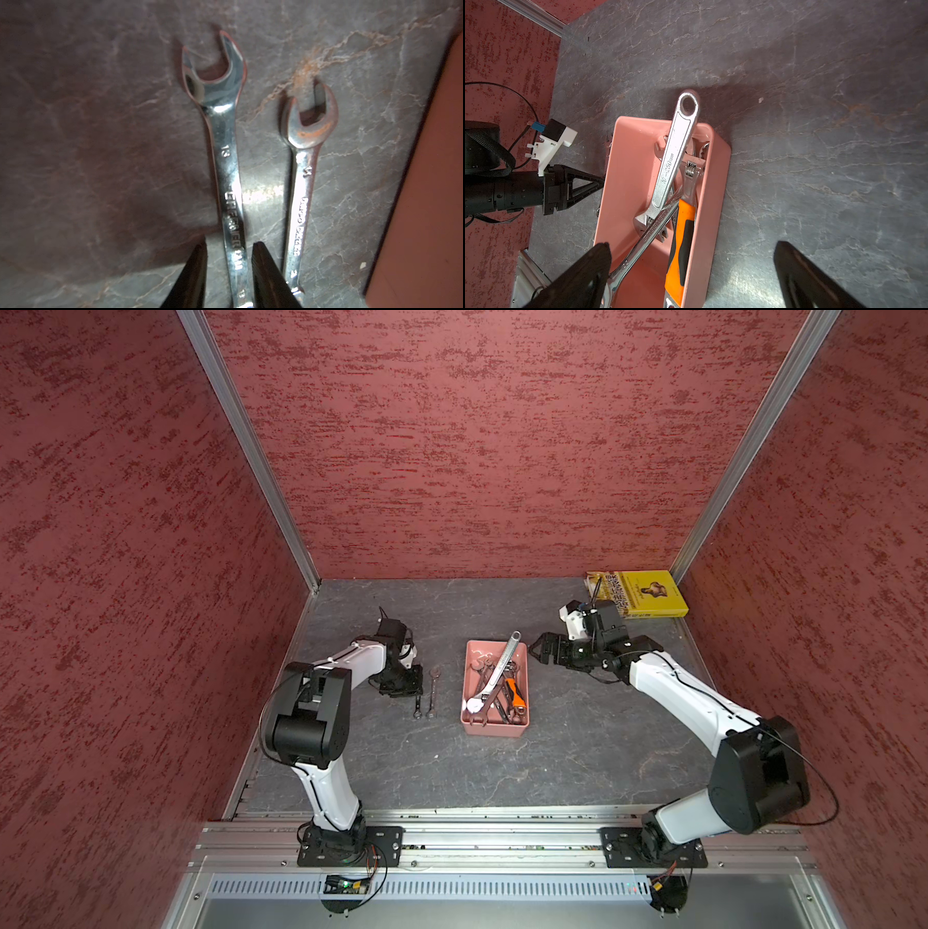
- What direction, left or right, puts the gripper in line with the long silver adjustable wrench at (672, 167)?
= left
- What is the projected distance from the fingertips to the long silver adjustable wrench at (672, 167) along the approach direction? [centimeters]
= 12.3
